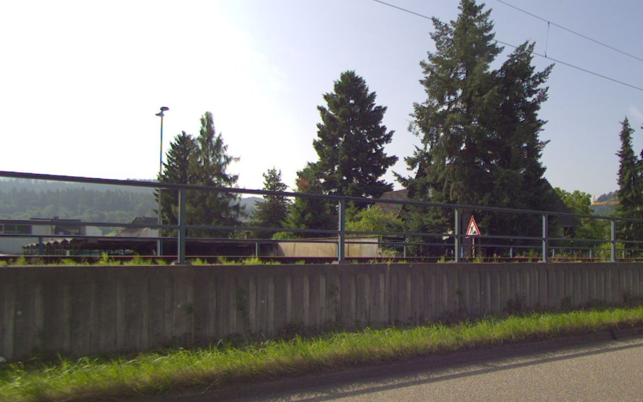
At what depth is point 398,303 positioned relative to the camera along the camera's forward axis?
7910 mm

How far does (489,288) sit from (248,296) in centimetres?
453

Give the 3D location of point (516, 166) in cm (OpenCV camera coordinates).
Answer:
(1108, -189, 2798)

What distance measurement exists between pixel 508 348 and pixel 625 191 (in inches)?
1905

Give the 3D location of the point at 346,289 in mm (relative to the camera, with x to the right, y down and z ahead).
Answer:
(382, 1284, 7463)

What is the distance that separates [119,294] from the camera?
6074mm

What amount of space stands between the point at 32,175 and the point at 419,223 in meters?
28.0

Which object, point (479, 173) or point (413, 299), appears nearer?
point (413, 299)

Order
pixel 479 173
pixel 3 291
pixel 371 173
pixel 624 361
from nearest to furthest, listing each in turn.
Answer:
pixel 3 291
pixel 624 361
pixel 479 173
pixel 371 173

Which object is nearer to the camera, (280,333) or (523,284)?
(280,333)

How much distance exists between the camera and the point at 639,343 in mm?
7448

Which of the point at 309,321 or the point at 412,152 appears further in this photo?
the point at 412,152

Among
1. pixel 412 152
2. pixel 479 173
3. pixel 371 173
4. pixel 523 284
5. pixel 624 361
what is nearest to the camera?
pixel 624 361

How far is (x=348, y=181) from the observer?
203 ft

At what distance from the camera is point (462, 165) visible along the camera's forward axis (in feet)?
104

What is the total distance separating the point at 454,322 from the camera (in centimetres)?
803

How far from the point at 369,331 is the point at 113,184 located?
3.71m

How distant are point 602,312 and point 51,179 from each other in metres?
8.40

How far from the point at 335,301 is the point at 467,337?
1976 mm

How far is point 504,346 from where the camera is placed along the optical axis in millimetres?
6781

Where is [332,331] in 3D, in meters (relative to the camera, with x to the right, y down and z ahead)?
(0.15, 1.77, 6.99)

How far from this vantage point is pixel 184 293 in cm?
640

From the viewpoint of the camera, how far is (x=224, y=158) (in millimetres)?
77990
